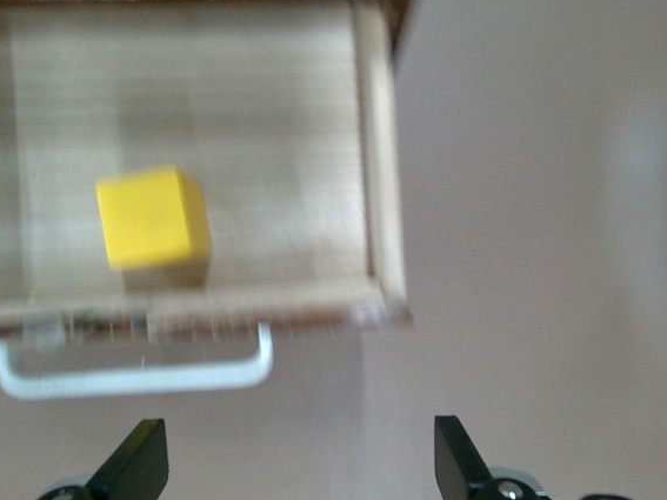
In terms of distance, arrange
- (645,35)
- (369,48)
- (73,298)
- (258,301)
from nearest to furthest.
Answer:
(258,301) → (369,48) → (73,298) → (645,35)

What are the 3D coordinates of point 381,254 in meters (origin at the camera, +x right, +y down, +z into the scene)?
(0.029, 0.003, 0.275)

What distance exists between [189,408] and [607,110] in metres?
0.483

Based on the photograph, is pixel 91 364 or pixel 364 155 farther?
pixel 91 364

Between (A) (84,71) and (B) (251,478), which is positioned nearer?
(A) (84,71)

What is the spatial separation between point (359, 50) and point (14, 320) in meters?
0.258

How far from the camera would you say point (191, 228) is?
26.0cm

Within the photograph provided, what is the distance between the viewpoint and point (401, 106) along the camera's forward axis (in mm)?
436

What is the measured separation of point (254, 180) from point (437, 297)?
202 millimetres

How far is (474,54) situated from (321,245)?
275 millimetres

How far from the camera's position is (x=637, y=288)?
0.422m

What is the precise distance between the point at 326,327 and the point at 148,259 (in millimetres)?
107

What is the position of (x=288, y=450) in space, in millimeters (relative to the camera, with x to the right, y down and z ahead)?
(-39, 176, 395)

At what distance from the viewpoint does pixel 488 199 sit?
1.403 ft

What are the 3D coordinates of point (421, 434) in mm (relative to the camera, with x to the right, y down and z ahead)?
(78, 164, 399)

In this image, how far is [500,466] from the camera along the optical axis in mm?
399

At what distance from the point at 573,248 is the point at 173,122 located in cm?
36.3

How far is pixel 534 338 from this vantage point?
0.413m

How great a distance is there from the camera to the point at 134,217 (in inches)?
10.01

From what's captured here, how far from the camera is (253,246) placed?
305 mm

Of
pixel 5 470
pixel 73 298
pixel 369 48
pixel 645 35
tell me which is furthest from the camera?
pixel 645 35

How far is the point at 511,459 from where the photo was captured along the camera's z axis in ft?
1.311

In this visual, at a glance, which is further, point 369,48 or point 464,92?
point 464,92
